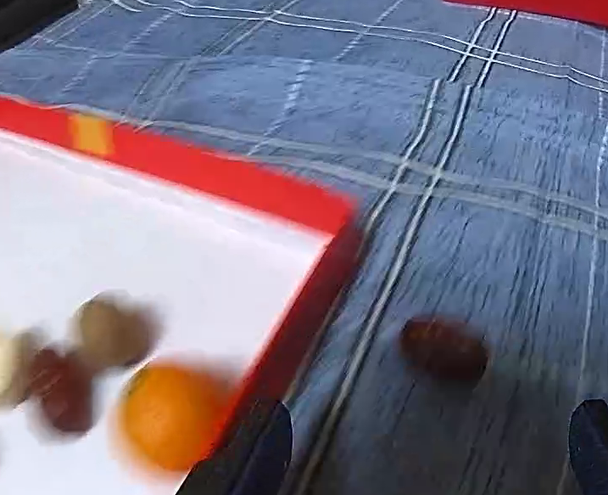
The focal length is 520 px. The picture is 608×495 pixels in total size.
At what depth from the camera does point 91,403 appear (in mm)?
152

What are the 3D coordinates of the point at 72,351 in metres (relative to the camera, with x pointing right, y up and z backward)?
(-0.081, -0.034, -0.166)

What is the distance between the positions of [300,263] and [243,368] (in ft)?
0.147

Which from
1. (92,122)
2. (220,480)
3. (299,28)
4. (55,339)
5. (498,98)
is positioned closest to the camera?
(220,480)

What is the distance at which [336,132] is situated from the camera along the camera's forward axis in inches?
9.63

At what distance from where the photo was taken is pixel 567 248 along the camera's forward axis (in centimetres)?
18.3

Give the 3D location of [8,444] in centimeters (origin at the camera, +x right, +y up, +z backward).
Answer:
(-10.0, -6.0, -14.3)

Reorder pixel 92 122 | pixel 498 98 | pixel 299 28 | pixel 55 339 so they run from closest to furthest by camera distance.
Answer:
pixel 55 339 < pixel 92 122 < pixel 498 98 < pixel 299 28

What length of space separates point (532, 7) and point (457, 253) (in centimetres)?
26.3

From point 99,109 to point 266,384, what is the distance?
210 mm

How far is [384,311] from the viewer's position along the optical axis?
17.3 centimetres

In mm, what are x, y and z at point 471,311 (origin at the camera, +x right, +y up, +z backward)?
(56, -22, -169)

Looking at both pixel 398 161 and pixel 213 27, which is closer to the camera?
pixel 398 161

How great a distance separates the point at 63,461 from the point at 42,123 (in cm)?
17.2

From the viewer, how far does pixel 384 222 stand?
0.201 metres

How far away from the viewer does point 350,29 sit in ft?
1.075

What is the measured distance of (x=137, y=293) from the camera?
182 mm

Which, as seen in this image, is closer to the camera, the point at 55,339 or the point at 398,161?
the point at 55,339

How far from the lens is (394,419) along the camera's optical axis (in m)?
0.145

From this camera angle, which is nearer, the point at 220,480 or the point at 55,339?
the point at 220,480

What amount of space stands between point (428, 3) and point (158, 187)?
0.261m

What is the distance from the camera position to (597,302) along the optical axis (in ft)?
0.540

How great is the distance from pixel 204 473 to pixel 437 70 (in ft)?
0.844
